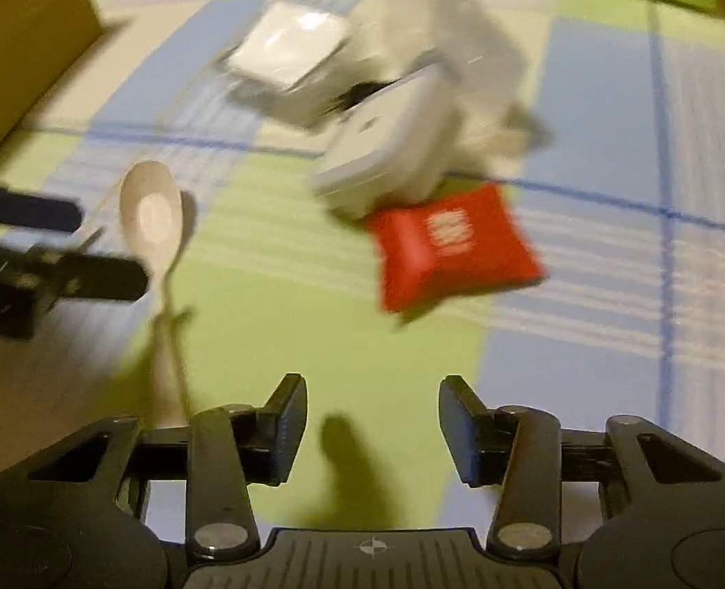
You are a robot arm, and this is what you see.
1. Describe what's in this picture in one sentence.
A robot gripper is open over a checked cloth with a wooden spoon, a small red packet, a white case and some clear plastic packaging on it.
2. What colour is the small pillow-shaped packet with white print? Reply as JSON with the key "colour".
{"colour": "red"}
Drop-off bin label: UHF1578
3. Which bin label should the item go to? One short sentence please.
It should go to the bin labelled UHF1578.
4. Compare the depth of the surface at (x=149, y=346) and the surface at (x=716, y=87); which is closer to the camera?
The surface at (x=149, y=346).
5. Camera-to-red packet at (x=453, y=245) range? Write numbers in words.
Two hundred three millimetres.
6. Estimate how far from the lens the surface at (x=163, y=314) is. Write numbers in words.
Two hundred twenty-eight millimetres.
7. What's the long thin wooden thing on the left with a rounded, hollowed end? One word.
Spoon
